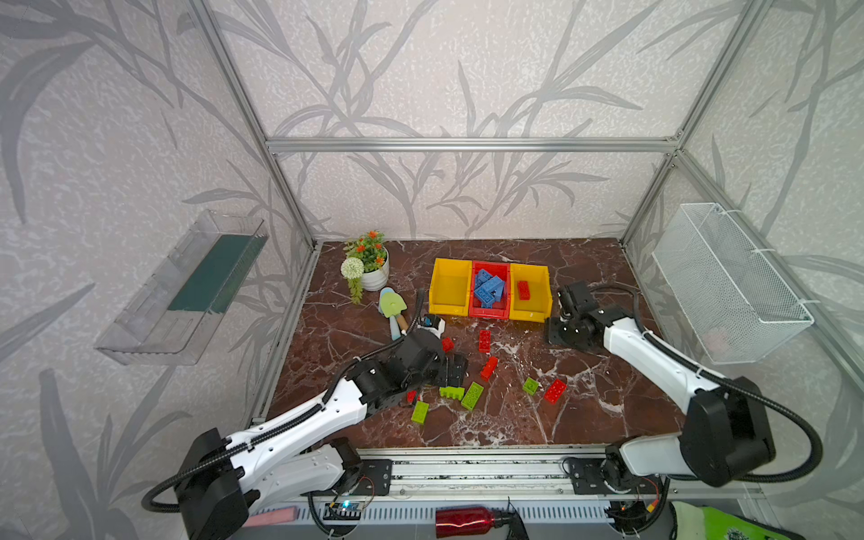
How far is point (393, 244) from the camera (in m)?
1.220
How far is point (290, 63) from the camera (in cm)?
81.2
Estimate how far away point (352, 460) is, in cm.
65.7
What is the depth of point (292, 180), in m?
1.062
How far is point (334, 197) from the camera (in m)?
1.121
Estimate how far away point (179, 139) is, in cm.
68.9
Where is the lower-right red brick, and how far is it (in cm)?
(555, 391), 86.4 cm
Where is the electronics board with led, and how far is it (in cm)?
(348, 507), 71.9 cm
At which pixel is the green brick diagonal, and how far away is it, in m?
(472, 396), 0.850 m
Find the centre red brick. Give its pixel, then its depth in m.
(488, 369), 0.889 m
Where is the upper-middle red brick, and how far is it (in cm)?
(484, 337), 96.4 cm
